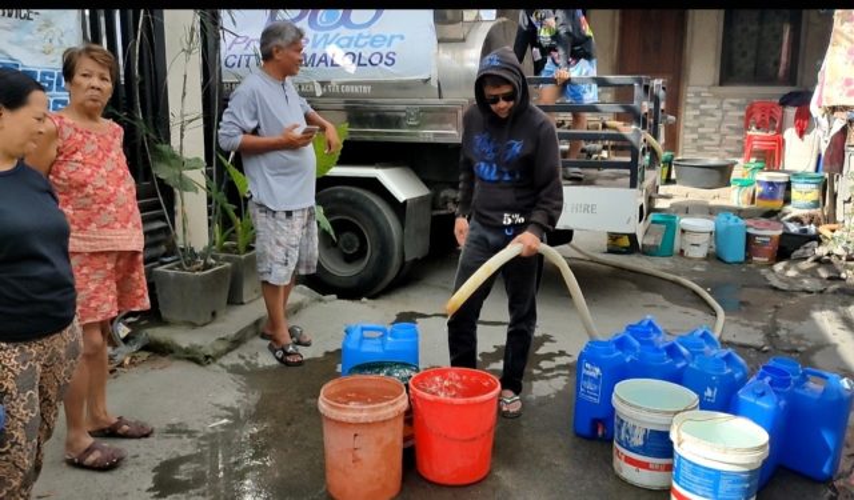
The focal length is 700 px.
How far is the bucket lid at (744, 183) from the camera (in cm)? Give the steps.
Endpoints: (730, 182), (755, 182)
Physical span ≈ 32.1 cm
Span in pixels = 755 − 730 = 25 px
Depth = focal length × physical span ÷ span in pixels = 700 × 32.1 ÷ 25 = 898.8 cm
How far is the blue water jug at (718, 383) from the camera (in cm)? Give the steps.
Endpoints: (681, 378), (747, 378)
Physical span ≈ 27.9 cm
Span in pixels = 747 − 681 = 66 px
Depth = focal length × physical span ÷ span in pixels = 700 × 27.9 ÷ 66 = 295.9 cm
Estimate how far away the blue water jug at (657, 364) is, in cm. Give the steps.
Endpoints: (634, 361), (687, 361)
Physical span ≈ 23.2 cm
Span in pixels = 687 − 634 = 53 px
Depth = focal length × physical span ÷ span in pixels = 700 × 23.2 ÷ 53 = 306.4 cm
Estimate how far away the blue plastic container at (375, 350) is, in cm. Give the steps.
Endpoints: (341, 349), (419, 346)
Physical span ≈ 35.7 cm
Span in pixels = √((419 − 341)² + (349 − 346)²) = 78 px
Depth = focal length × physical span ÷ span in pixels = 700 × 35.7 ÷ 78 = 320.4 cm
